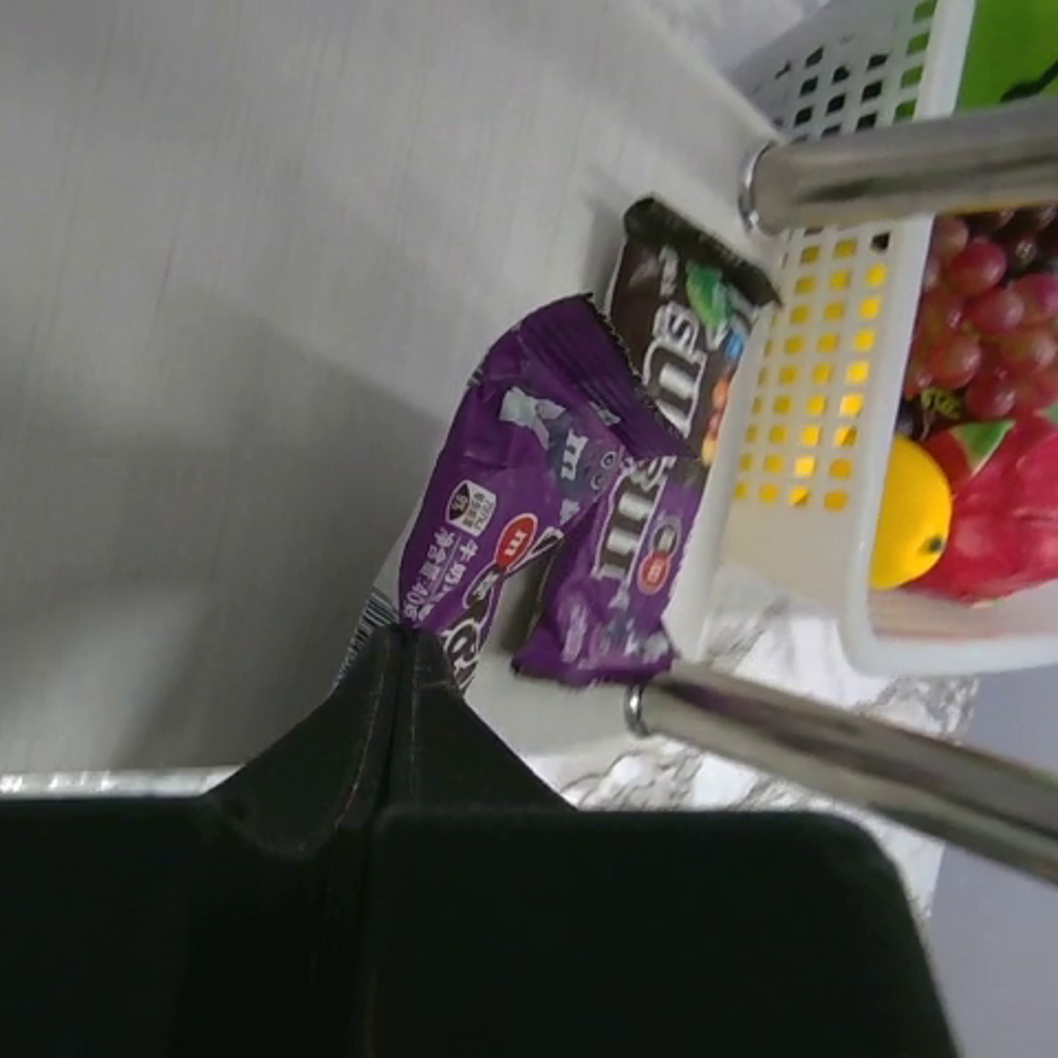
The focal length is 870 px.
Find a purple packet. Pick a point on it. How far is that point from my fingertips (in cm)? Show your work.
Where the fingertips would meet: at (405, 648), depth ≈ 14.9 cm
Purple packet: at (552, 419), depth ≈ 14.9 cm
Ahead = object depth − fingertip depth = 14.9 − 14.9 = 0.0 cm
Right of the fingertips ≈ 2.5 cm
Down from the fingertips ≈ -3.9 cm
Distance = √(ahead² + right² + down²) = √(0.0² + 2.5² + (-3.9)²) = 4.6 cm
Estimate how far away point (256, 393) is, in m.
0.164
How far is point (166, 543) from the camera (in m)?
0.157
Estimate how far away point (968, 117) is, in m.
0.216
